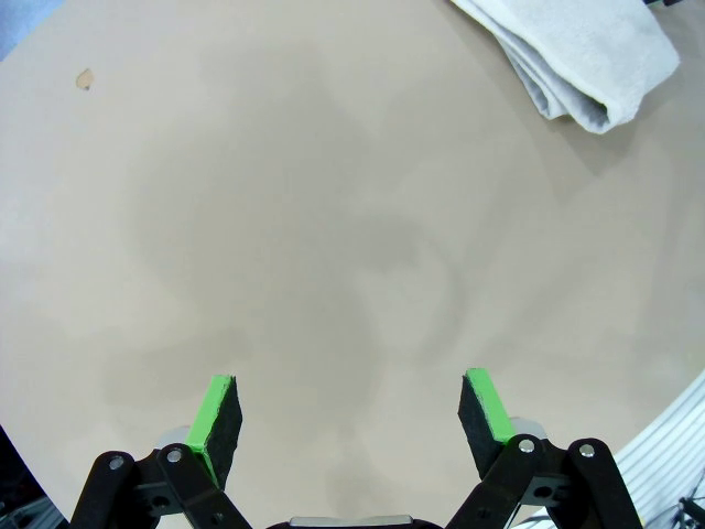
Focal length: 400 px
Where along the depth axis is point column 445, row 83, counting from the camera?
About 247 mm.
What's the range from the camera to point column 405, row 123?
About 248 mm.
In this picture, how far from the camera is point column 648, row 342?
About 270 mm.
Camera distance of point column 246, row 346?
About 254 mm.
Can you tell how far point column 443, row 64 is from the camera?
About 246 mm.
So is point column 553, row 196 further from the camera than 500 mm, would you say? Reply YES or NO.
NO.
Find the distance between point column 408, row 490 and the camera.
About 268 mm.
